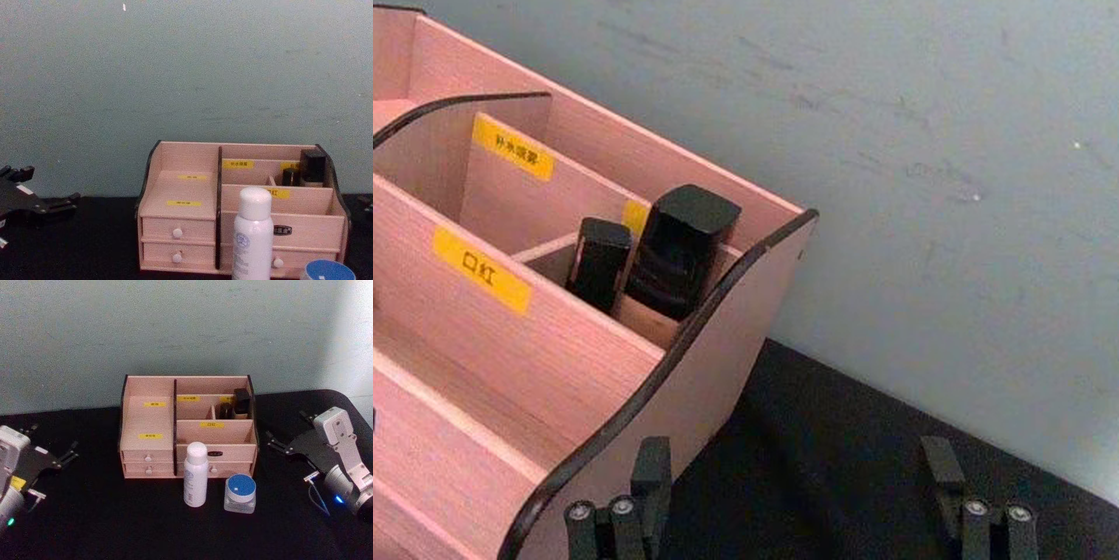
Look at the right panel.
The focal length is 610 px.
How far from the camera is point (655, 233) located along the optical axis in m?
0.23

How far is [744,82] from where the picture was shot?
392 mm

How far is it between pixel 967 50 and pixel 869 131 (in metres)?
0.07

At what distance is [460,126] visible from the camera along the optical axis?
292mm

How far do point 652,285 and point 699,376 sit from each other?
4.2 centimetres

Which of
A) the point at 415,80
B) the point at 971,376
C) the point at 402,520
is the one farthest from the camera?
the point at 971,376

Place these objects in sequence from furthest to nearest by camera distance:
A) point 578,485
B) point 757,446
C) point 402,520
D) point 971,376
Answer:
point 971,376 > point 757,446 > point 402,520 > point 578,485

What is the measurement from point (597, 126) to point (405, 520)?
0.21 m

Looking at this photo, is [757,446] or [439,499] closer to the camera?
[439,499]

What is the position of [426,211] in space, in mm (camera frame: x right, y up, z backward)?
(-127, 27, -246)

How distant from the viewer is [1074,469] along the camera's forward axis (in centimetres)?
42.0

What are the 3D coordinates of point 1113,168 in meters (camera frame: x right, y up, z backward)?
(0.213, 0.065, -0.342)

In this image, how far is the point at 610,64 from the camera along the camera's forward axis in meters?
0.42

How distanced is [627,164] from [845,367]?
0.22m

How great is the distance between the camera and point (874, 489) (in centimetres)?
35.3

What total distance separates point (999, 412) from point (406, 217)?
1.238 ft

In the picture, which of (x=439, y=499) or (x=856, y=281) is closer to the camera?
(x=439, y=499)

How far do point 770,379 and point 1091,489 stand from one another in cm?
24.0

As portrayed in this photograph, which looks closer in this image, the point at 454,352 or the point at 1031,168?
the point at 454,352

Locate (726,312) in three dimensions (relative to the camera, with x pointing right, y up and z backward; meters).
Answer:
(-0.007, -0.012, -0.236)

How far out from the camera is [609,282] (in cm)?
24.7

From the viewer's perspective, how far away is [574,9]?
408 millimetres

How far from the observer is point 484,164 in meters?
0.30
